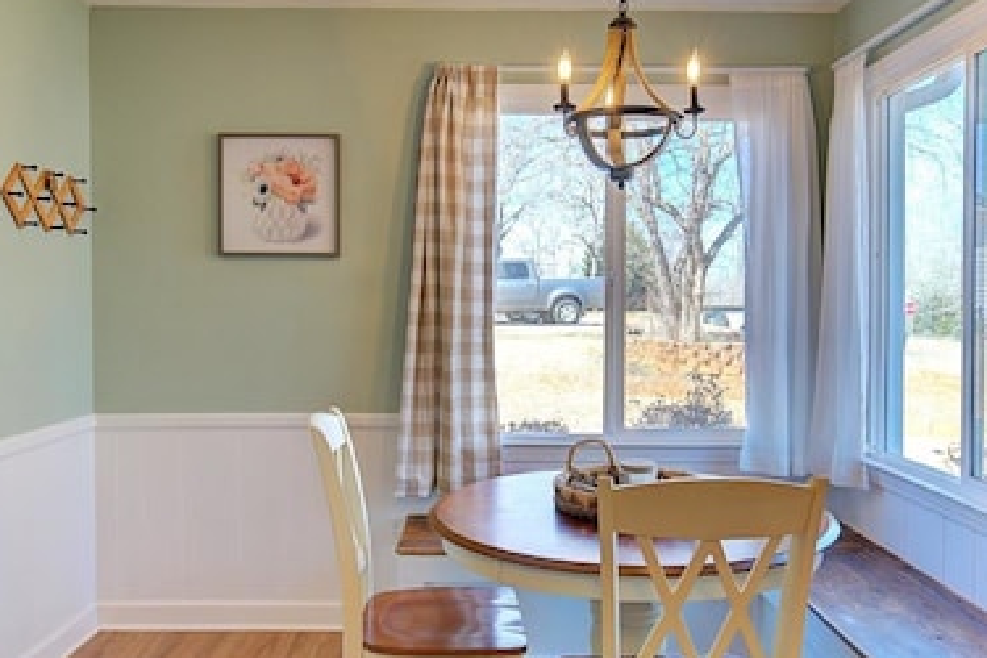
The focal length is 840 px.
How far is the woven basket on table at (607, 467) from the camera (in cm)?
226.0
